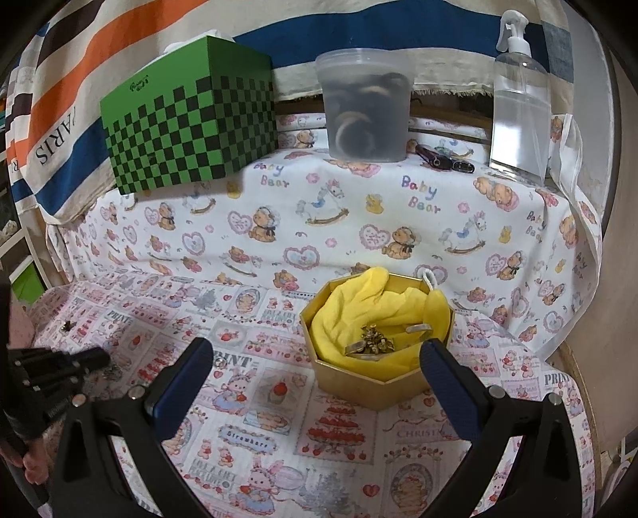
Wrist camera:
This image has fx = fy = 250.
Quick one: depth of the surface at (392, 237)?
About 0.214 metres.
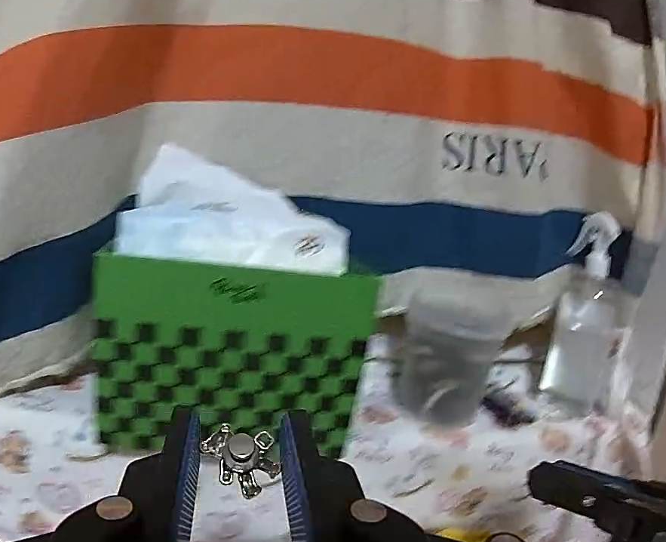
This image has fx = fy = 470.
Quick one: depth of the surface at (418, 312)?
About 0.380 metres.
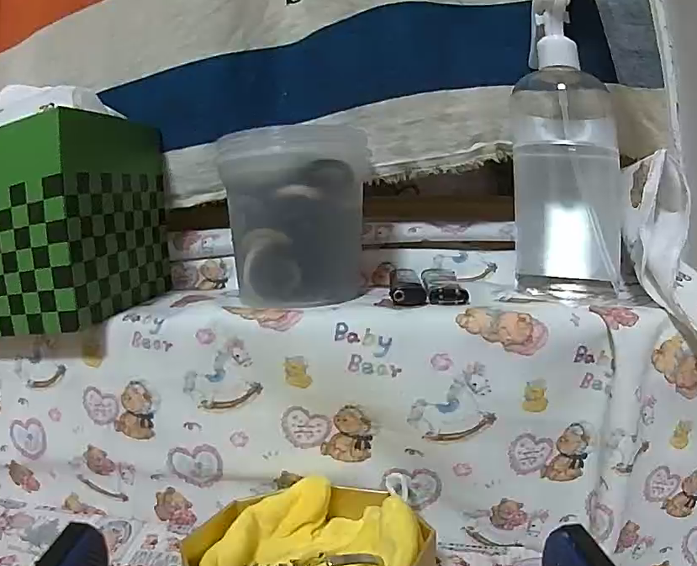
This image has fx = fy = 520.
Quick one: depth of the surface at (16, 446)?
About 0.299 metres.
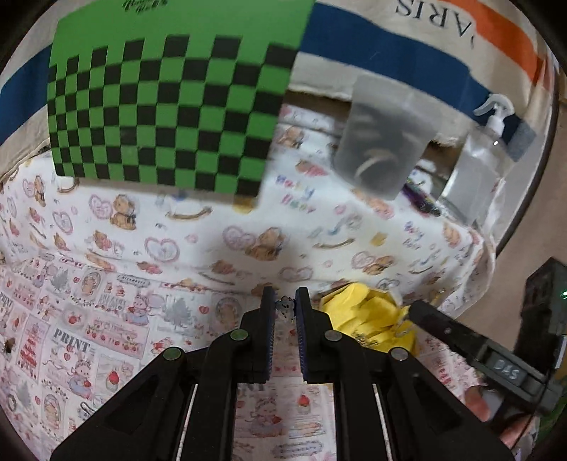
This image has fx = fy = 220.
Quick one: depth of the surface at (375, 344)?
About 0.203 metres.
